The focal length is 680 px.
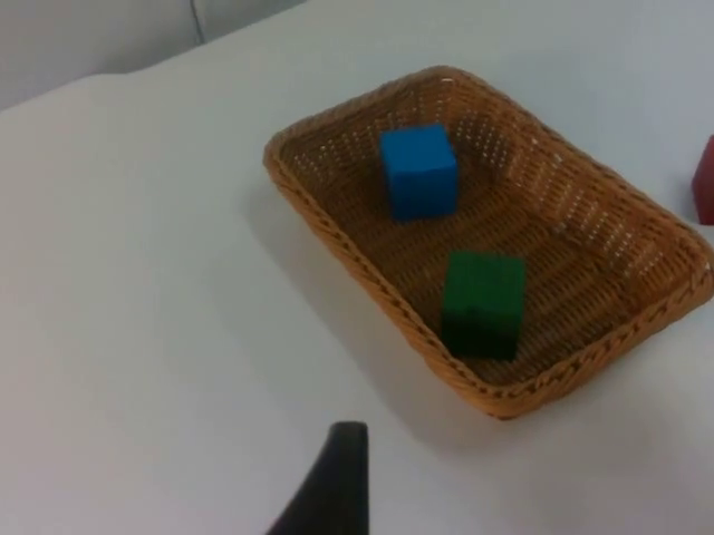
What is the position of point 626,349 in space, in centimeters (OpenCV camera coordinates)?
(15.7, 4.1, 40.8)

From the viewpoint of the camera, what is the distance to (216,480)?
1.371ft

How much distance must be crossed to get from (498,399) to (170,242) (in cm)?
30.5

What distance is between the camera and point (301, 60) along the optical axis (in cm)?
71.1

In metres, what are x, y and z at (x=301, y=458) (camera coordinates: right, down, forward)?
(-0.037, 0.111, 0.424)

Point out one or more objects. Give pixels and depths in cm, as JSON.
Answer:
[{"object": "basket", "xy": [334, 230], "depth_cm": 46.3}]

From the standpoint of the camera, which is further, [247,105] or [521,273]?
[247,105]

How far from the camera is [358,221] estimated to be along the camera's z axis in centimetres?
54.1

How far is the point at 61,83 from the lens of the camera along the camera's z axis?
70.2 cm

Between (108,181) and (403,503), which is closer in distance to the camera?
(403,503)

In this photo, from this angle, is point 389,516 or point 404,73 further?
point 404,73

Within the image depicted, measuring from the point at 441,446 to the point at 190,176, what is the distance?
331 mm

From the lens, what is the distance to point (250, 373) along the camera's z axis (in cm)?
46.6

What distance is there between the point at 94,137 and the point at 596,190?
451 mm

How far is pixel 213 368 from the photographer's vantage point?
470 mm

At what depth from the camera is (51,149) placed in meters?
0.64

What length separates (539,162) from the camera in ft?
1.71

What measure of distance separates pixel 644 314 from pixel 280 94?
416 millimetres
